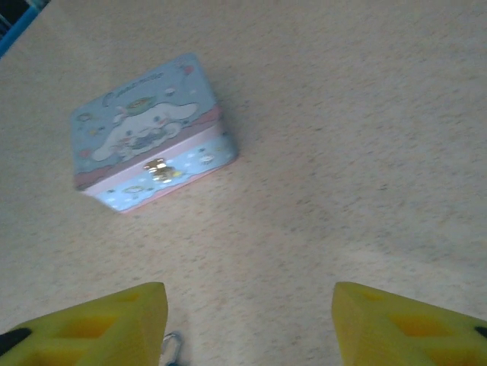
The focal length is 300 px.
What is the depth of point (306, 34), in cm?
43.7
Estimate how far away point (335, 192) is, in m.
0.316
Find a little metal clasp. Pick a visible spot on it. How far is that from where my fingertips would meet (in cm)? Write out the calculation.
Where the fingertips would meet: pixel (249, 296), depth ≈ 9.3 cm
Little metal clasp: pixel (163, 173), depth ≈ 32.8 cm
Forward = object depth - fingertip depth = 32.8 - 9.3 = 23.5 cm
Right of the fingertips ≈ -9.1 cm
Down from the fingertips ≈ -4.8 cm
Distance = sqrt(forward^2 + right^2 + down^2) = sqrt(23.5^2 + (-9.1)^2 + (-4.8)^2) = 25.7 cm
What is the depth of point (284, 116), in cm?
37.8
